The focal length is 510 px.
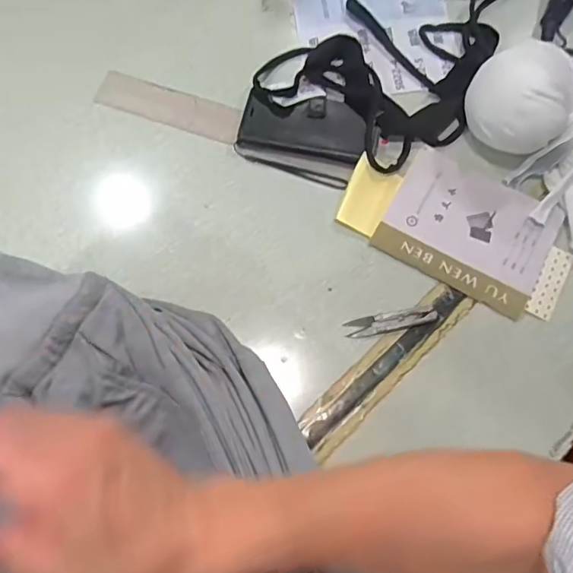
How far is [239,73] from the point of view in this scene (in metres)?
0.664

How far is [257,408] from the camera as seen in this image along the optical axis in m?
0.442

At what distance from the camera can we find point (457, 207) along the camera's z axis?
0.607m

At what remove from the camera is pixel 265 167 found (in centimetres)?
62.1

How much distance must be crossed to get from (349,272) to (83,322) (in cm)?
29.1

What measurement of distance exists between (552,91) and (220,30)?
0.425m

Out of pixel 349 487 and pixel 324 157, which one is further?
pixel 324 157

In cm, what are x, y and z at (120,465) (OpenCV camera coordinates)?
(-8.2, 8.9, 25.3)

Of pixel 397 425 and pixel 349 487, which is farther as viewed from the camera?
pixel 397 425

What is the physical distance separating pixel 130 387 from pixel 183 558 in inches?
7.67

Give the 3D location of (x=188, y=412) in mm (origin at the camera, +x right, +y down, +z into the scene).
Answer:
(-81, 103, 419)

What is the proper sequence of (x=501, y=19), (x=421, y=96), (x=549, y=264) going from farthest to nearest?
(x=501, y=19) → (x=421, y=96) → (x=549, y=264)

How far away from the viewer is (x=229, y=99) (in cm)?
65.2

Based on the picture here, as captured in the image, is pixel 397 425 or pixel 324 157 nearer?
pixel 397 425

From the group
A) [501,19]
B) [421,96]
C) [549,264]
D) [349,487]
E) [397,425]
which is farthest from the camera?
[501,19]

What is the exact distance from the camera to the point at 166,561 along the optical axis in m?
0.253

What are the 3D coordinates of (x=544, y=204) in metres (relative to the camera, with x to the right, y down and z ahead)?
(0.300, -0.095, 0.593)

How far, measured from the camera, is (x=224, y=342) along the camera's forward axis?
48.9 centimetres

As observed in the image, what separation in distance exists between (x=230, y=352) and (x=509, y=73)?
0.414 metres

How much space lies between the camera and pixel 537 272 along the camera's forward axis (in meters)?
0.582

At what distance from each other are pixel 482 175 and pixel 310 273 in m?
0.245

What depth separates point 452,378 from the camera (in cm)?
55.4

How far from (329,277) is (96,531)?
39.1 centimetres
